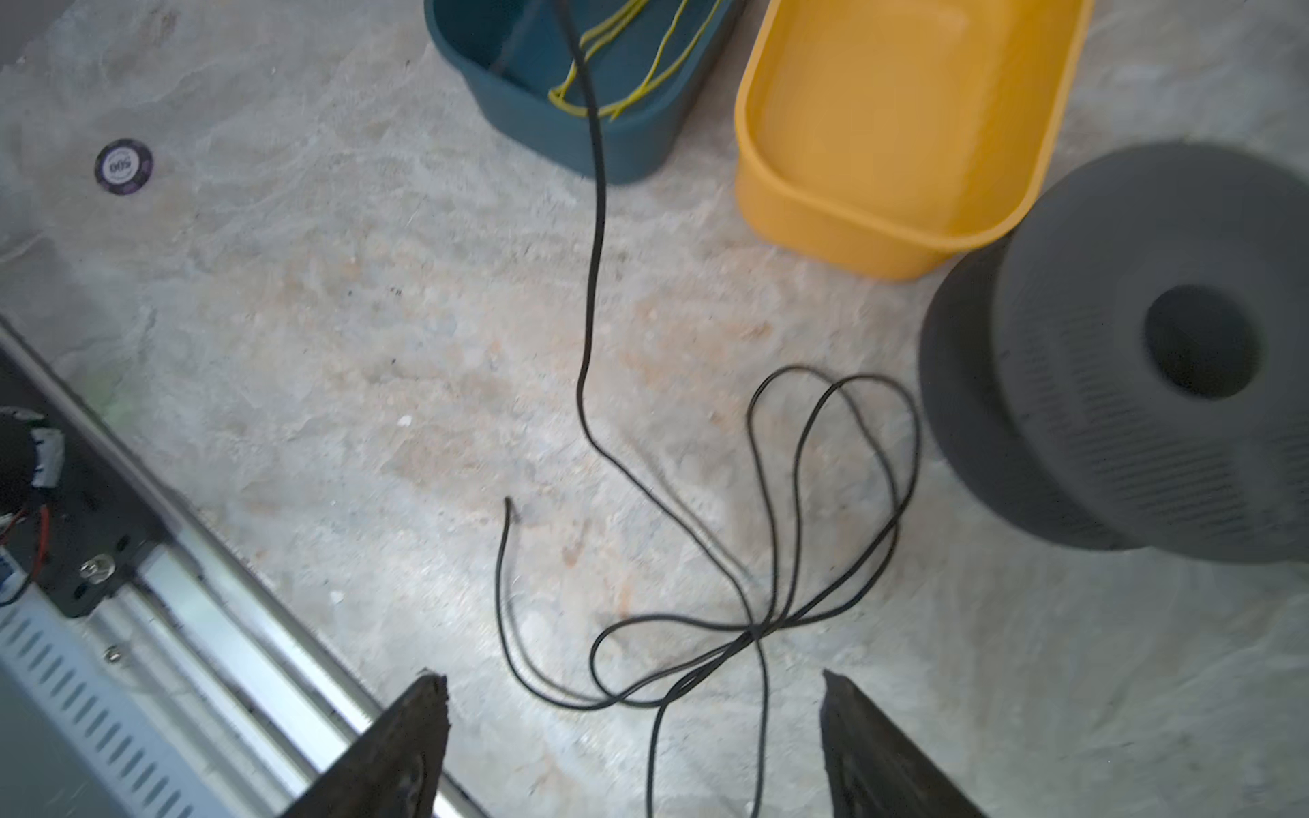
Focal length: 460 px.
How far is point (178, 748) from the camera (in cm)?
27.7
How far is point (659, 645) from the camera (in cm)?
27.8
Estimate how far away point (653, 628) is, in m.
0.280
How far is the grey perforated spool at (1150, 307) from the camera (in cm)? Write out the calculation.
Physical size ≈ 18.8 cm
Edge pixels: (1150, 146), (1150, 544)
Size in the image = 544 − 146 = 398 px
Depth = focal length × physical size / size in the image = 460 × 18.8 / 398 = 21.7 cm
